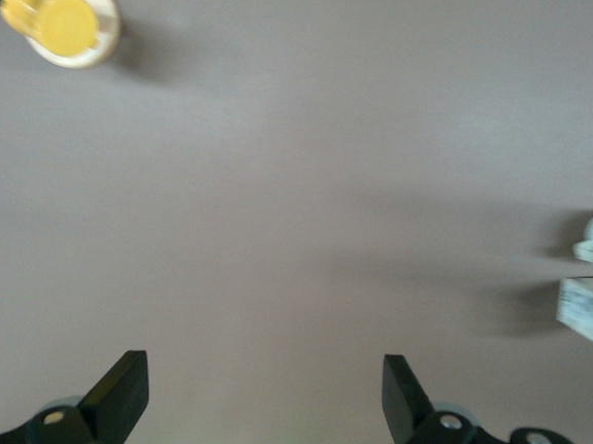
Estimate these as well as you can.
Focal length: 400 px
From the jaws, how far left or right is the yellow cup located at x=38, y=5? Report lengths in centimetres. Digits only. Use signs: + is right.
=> -24.8
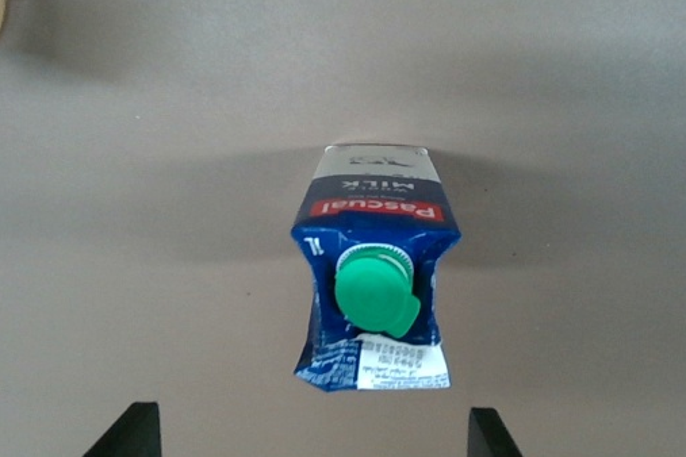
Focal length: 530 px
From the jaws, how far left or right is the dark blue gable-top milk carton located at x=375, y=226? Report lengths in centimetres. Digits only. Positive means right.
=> 2.1
